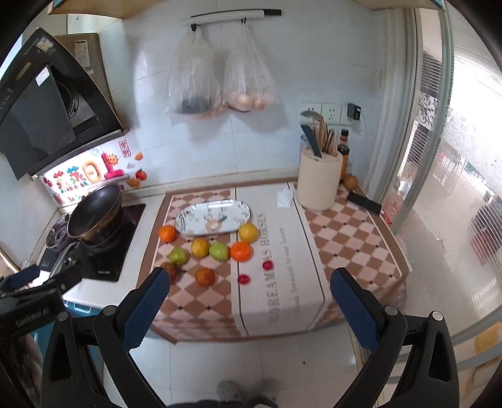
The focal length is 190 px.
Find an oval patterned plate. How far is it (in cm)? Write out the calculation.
Location: (213, 218)
Edges: (174, 223), (252, 213)
Apparent size = √((252 − 174)² + (223 − 213)²) = 79 px
Actual size ≈ 28.5 cm
Distance from the camera = focal length × actual size ÷ apparent size = 190 × 28.5 ÷ 79 = 68.5 cm
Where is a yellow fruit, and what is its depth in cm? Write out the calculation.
Location: (248, 232)
Edges: (242, 224), (254, 242)
Apparent size = √((254 − 242)² + (242 − 224)²) = 22 px
Actual size ≈ 6.3 cm
Distance from the camera = focal length × actual size ÷ apparent size = 190 × 6.3 ÷ 22 = 54.4 cm
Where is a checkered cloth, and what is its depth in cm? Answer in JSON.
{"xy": [345, 238], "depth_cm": 58.8}
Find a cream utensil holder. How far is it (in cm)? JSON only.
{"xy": [318, 182], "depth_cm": 60.9}
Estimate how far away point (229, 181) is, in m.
0.841
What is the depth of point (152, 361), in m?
0.887
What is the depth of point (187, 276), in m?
0.537
